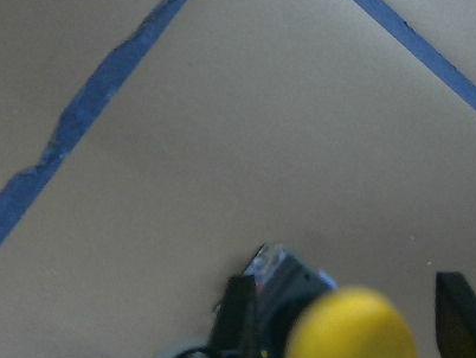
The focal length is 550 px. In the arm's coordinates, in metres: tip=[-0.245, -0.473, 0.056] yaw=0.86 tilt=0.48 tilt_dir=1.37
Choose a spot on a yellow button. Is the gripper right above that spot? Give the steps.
Yellow button: pixel (351, 341)
Going straight down, the gripper lands at: (344, 303)
Offset right in the image ≈ -0.003 m
Offset up in the image ≈ -0.008 m
Image right, in the arm's axes = (cos(yaw), sin(yaw)) = (cos(0.86), sin(0.86)) = (0.652, 0.758)
Image up, in the arm's axes = (-sin(yaw), cos(yaw)) = (-0.758, 0.652)
Move = offset right · image right + offset up · image up = -0.003 · (0.652, 0.758) + (-0.008) · (-0.758, 0.652) = (0.004, -0.007) m
Target = tip + move = (-0.245, -0.473) + (0.004, -0.007) = (-0.241, -0.480) m
Length of the move = √(0.004² + (-0.007)²) = 0.008 m
Lined up (within 0.02 m)? 0.008 < 0.02, so yes
